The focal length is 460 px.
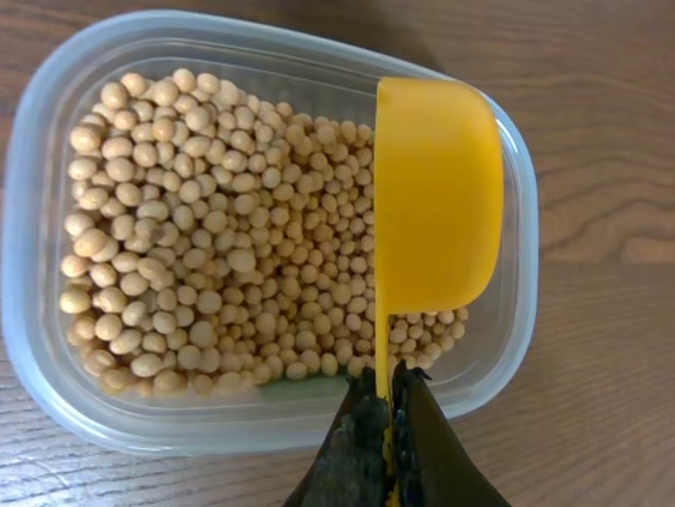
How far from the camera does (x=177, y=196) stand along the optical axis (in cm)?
13.9

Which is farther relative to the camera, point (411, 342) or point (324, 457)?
point (411, 342)

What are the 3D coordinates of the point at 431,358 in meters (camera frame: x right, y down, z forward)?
(0.036, 0.040, 0.174)

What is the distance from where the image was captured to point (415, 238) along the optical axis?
0.094m

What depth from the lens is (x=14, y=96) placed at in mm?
172

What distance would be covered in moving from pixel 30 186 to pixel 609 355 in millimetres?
312

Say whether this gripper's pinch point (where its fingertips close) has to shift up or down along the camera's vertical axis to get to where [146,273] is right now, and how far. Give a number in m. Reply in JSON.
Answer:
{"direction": "up", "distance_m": 0.029}

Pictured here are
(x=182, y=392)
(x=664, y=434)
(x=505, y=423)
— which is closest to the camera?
(x=182, y=392)

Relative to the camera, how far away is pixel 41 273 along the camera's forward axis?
112mm

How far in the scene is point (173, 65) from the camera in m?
0.131

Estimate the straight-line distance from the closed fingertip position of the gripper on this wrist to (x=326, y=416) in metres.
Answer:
0.043

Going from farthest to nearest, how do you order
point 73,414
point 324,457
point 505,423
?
point 505,423 > point 73,414 > point 324,457

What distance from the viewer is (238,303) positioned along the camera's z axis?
0.495ft

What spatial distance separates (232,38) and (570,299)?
240 millimetres

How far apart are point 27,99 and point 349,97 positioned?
0.303 ft

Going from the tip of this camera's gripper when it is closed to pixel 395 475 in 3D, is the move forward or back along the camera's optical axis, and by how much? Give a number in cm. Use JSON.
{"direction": "back", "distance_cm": 3.0}

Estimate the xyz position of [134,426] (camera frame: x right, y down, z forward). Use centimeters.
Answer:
(-5.0, 4.2, 11.6)

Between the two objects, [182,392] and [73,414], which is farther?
[182,392]

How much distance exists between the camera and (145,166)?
135 millimetres

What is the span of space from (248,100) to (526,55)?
0.196 metres

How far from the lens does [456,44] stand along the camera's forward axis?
0.245m

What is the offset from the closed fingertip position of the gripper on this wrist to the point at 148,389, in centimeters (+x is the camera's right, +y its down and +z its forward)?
(-5.8, 0.2, 3.2)

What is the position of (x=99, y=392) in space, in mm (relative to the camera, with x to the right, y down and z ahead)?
(-59, 35, 119)

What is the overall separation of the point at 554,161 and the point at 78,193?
0.826ft

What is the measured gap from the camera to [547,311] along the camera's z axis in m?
0.263

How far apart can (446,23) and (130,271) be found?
8.19 inches

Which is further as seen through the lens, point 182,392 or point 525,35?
point 525,35
